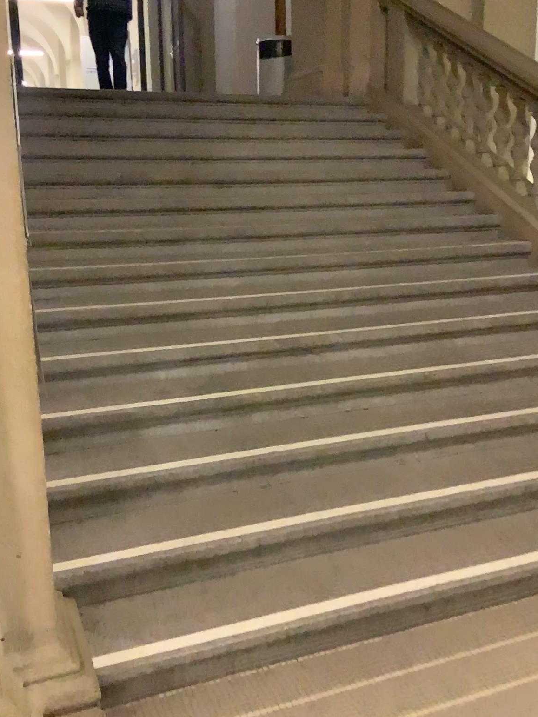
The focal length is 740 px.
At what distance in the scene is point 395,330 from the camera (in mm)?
3876

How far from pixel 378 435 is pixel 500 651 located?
40.6 inches

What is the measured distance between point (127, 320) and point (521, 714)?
7.81ft

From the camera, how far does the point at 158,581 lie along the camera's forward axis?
2558 millimetres

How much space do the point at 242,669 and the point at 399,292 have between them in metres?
2.41

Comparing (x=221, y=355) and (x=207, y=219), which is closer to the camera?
(x=221, y=355)

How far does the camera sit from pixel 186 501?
9.20 feet

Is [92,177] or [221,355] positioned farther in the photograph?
[92,177]

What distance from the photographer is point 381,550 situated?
2762mm

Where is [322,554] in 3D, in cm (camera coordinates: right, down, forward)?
(20, 72, 273)

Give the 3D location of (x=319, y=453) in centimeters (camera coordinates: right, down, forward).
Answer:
(21, 39, 307)

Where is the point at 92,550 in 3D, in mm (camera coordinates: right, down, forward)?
(-599, 651, 2533)

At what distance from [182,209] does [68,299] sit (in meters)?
1.18

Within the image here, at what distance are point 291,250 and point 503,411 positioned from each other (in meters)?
1.59

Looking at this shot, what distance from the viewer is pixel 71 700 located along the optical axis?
205cm

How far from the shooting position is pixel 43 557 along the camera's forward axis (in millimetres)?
2039

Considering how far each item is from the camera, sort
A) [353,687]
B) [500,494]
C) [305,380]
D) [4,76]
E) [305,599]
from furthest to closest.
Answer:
1. [305,380]
2. [500,494]
3. [305,599]
4. [353,687]
5. [4,76]

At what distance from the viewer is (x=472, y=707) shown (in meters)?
2.20

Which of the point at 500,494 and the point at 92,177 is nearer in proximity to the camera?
the point at 500,494

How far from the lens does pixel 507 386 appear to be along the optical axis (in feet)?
12.0

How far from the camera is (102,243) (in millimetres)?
4074

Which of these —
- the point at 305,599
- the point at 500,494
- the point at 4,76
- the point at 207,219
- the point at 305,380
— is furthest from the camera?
the point at 207,219

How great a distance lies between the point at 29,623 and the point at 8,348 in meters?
0.76
